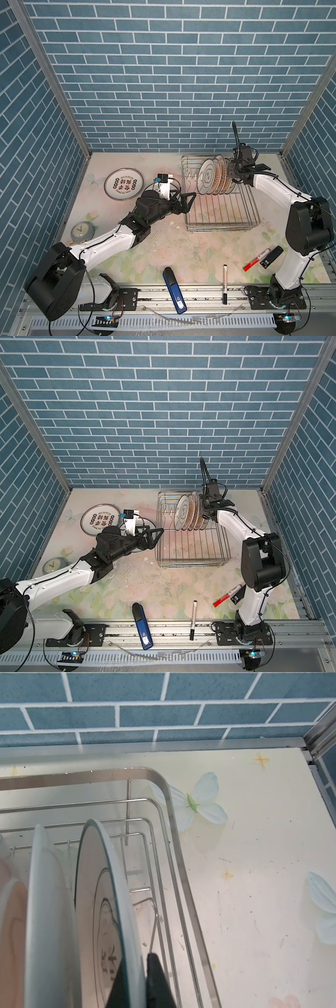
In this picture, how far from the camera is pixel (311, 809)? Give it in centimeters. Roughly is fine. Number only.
35

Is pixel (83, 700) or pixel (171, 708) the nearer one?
pixel (83, 700)

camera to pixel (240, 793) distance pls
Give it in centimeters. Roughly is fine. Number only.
34

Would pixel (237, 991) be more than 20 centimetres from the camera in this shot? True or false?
True.

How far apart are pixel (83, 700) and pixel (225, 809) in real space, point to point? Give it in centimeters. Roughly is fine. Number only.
24

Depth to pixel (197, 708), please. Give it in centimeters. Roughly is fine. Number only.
32

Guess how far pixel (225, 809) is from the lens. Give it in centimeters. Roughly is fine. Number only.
32

